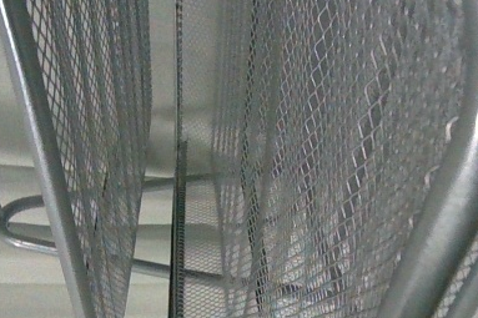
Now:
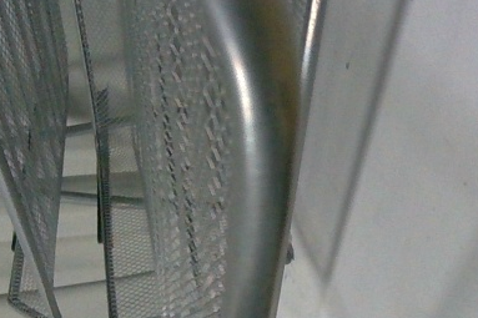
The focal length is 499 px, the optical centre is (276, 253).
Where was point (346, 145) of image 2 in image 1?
out of view
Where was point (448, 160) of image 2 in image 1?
out of view
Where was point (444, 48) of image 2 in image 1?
out of view
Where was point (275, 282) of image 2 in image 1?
moved
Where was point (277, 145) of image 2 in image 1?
moved
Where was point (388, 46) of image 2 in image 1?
out of view
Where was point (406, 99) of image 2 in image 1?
out of view
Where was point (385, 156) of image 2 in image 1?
out of view
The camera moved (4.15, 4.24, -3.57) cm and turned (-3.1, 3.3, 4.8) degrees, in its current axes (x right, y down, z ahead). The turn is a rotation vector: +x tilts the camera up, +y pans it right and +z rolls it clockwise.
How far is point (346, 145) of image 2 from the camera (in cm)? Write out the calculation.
Match in image 1: out of view, so can't triangulate
Depth by eye ~ 22.5 cm
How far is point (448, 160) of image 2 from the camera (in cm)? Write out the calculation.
Match in image 1: out of view, so can't triangulate
Depth by eye ~ 15.7 cm
